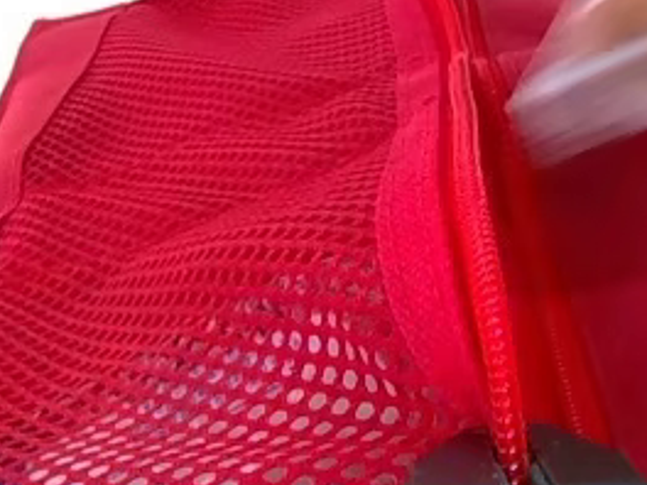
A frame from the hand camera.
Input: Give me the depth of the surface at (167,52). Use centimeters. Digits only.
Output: 25.7
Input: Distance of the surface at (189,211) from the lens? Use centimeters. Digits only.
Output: 20.0
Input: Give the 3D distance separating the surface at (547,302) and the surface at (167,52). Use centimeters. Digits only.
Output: 14.7
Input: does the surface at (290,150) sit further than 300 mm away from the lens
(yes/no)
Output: no
